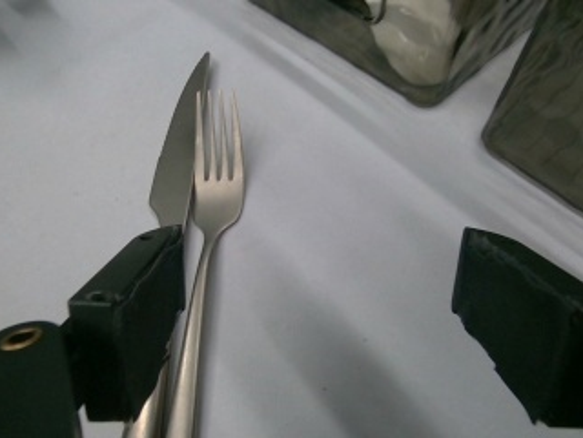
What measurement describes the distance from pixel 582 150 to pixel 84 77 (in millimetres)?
250

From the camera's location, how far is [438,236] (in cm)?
16.0

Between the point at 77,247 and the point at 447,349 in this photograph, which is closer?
the point at 447,349

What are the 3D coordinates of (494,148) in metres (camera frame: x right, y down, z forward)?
(0.088, -0.030, 0.173)

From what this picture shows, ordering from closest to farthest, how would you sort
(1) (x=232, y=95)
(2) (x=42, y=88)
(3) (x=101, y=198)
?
(3) (x=101, y=198) → (1) (x=232, y=95) → (2) (x=42, y=88)

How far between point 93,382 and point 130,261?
0.075ft

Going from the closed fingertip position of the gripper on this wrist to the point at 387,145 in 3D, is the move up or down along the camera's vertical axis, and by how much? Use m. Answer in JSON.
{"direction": "up", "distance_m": 0.041}

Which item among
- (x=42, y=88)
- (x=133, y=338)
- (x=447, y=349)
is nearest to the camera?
(x=133, y=338)

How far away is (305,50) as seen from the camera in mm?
220

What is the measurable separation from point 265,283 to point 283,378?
36 millimetres

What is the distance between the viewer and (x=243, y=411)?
0.446 ft

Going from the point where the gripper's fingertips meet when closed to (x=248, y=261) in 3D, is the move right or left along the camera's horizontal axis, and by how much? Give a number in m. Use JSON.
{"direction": "left", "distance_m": 0.023}

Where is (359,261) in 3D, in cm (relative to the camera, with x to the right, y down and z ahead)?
(2.7, 1.7, 15.8)

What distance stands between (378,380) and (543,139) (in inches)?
4.25

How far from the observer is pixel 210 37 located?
23.6 centimetres

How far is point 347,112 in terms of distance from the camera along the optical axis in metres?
0.195

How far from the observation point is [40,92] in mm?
229

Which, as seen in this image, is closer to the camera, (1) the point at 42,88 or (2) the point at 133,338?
(2) the point at 133,338

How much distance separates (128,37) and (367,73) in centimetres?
15.2

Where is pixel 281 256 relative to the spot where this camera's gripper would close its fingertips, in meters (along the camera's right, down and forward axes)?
(-0.010, 0.009, 0.050)

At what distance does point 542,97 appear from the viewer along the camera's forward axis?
0.140 m

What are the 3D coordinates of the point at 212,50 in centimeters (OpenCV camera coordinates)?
(-4.6, -9.9, 23.0)

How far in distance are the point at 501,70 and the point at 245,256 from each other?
6.14 inches

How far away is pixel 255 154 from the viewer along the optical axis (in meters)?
0.189

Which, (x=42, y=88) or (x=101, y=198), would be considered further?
(x=42, y=88)

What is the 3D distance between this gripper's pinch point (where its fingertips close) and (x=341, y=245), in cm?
5.2

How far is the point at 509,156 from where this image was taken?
16.8 cm
